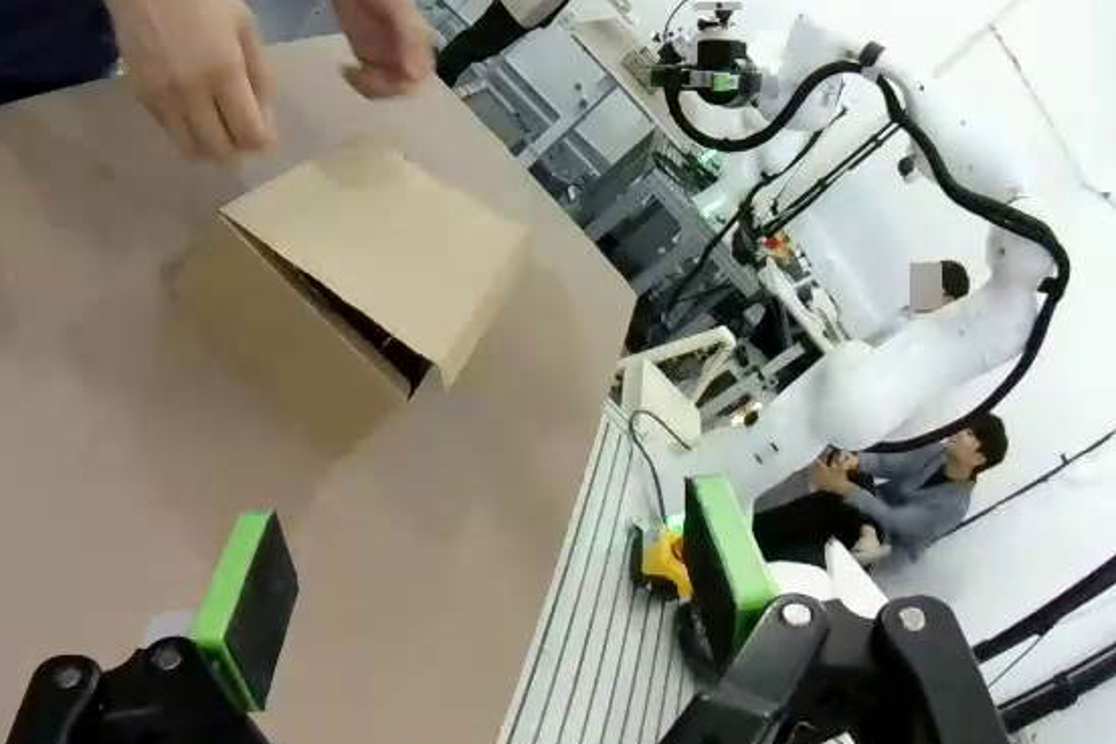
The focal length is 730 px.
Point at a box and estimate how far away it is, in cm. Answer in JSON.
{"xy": [352, 277], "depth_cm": 50.3}
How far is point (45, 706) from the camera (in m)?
0.082
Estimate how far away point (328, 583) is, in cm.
45.6
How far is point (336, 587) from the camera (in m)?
0.456
